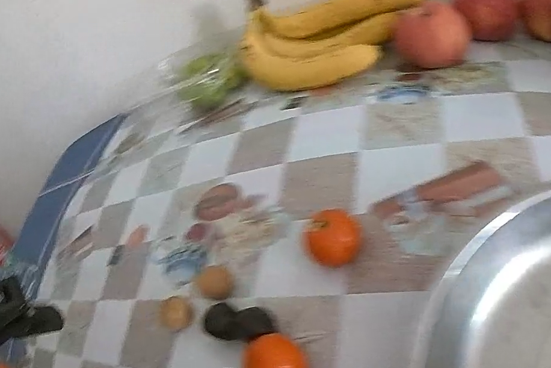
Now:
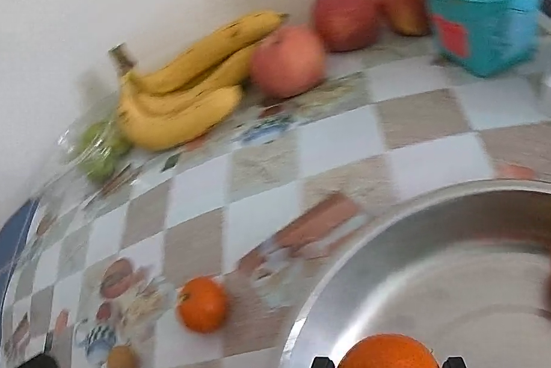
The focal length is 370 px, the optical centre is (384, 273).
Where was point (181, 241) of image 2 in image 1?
[303, 177]
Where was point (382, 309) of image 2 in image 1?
[523, 273]
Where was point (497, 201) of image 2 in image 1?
out of view
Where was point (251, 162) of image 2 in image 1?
[388, 117]
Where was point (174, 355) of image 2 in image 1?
[281, 285]
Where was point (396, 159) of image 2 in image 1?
[538, 144]
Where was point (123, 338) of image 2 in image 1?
[218, 260]
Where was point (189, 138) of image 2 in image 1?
[316, 85]
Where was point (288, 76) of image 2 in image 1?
[435, 48]
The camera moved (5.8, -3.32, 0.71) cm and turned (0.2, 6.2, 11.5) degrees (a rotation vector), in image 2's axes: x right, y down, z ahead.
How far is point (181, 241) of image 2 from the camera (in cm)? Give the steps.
Match in image 1: (303, 177)
Lens distortion: too large to triangulate
Estimated depth ≈ 27.0 cm
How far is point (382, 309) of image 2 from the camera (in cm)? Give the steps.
Match in image 1: (523, 273)
Lens distortion: too large to triangulate
Estimated depth ≈ 20.5 cm
